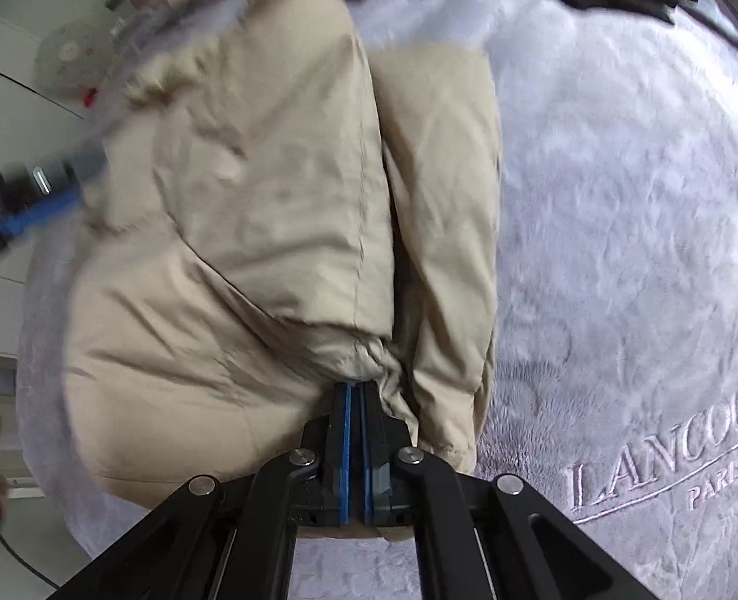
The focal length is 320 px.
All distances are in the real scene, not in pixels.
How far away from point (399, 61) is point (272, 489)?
6.34 inches

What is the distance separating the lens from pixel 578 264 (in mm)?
149

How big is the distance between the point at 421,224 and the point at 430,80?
2.57 inches

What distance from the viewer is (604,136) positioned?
0.155m

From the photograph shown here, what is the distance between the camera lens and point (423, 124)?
4.18 inches

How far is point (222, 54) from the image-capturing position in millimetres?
104

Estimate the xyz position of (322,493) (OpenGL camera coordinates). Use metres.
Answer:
(-0.011, -0.045, -0.066)

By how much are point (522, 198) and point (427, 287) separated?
107mm

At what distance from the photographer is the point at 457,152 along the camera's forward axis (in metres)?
0.104

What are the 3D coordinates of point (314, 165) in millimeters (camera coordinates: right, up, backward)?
(-19, 47, -106)

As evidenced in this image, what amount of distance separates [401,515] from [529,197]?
0.563ft

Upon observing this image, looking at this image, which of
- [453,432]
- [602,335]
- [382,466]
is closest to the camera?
[382,466]

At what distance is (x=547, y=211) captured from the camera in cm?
16.0

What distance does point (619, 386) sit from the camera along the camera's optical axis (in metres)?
0.127

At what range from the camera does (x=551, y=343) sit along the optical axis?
0.479ft

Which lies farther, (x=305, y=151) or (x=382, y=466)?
(x=305, y=151)

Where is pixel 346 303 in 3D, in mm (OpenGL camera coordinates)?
(-7, -1, -104)

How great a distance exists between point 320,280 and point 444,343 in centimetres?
4.6

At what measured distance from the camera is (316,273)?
0.103 metres

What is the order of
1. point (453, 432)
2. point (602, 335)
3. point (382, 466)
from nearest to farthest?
point (382, 466)
point (453, 432)
point (602, 335)

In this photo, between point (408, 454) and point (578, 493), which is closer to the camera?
point (408, 454)

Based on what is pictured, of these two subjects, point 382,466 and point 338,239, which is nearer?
point 382,466

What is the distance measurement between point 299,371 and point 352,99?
0.104 m
